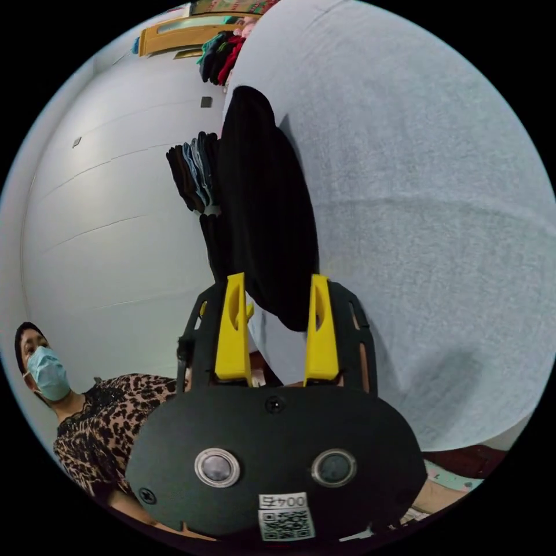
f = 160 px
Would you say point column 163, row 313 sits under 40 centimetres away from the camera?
no
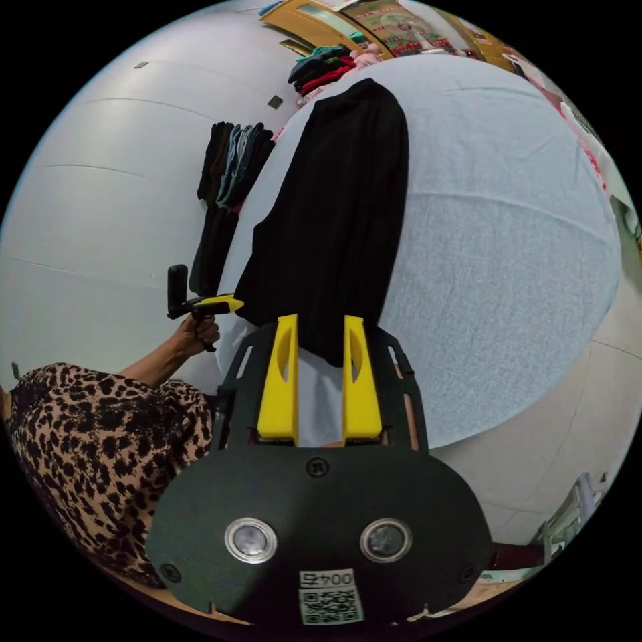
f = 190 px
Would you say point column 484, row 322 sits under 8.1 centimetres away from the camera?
no
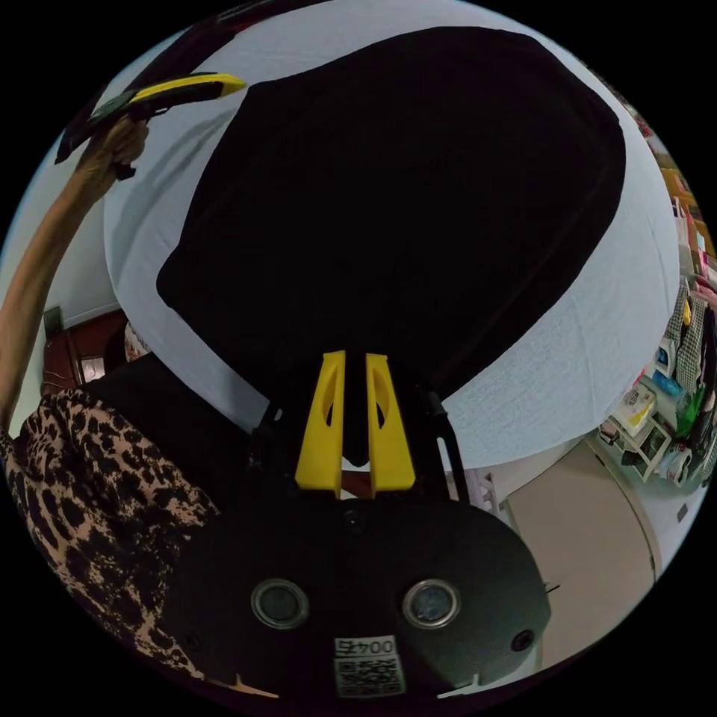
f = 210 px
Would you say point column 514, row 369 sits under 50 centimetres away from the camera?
yes
